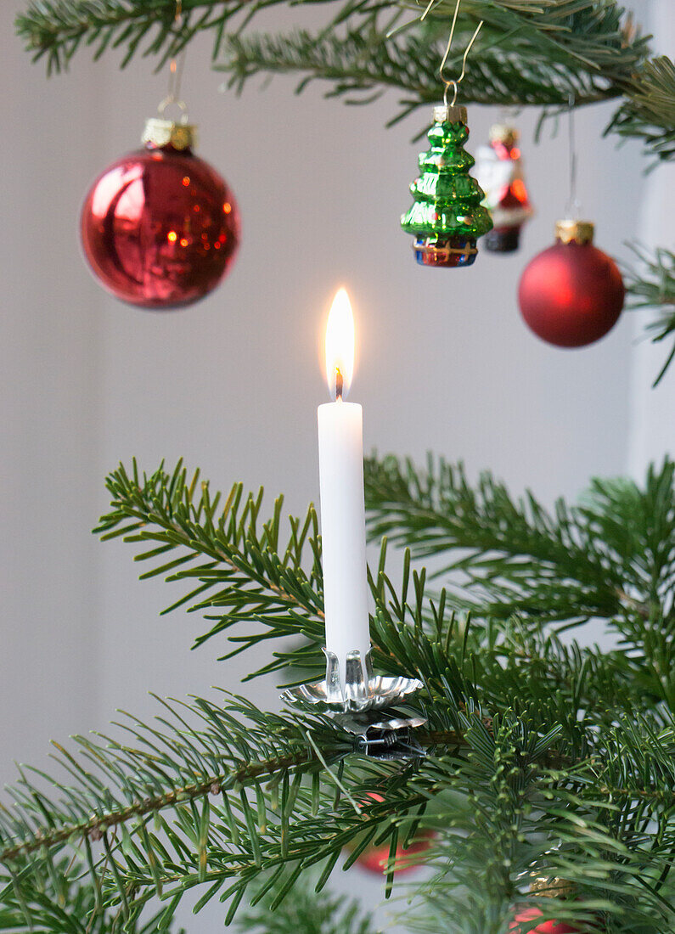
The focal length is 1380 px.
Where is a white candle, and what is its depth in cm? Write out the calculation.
Pixel: (343, 496)
Opposite edges: (340, 291), (343, 687)
Span in the image = √((343 - 340)² + (687 - 291)²) = 396 px
Actual span ≈ 9.8 cm
Distance from the camera = focal length · actual span / span in the image = 1380 · 9.8 / 396 = 34.2 cm
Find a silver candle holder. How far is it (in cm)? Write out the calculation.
Pixel: (363, 704)
Opposite edges: (289, 688), (423, 751)
Span in the image = √((423 - 289)² + (751 - 688)²) = 148 px
Actual span ≈ 3.7 cm
Distance from the camera = focal length · actual span / span in the image = 1380 · 3.7 / 148 = 34.5 cm
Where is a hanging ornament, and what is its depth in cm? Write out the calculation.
Pixel: (447, 183)
Opposite edges: (446, 267), (457, 0)
Span in the image = √((457 - 446)² + (267 - 0)²) = 267 px
Actual span ≈ 8.1 cm
Distance from the camera = focal length · actual span / span in the image = 1380 · 8.1 / 267 = 41.9 cm
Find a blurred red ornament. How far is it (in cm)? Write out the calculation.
Pixel: (160, 222)
Opposite edges: (153, 306), (168, 121)
Span in the image = √((168 - 153)² + (306 - 121)²) = 186 px
Actual span ≈ 7.0 cm
Distance from the camera = focal length · actual span / span in the image = 1380 · 7.0 / 186 = 51.9 cm
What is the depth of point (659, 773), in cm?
34.8
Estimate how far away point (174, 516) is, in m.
0.40
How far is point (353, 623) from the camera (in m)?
0.34
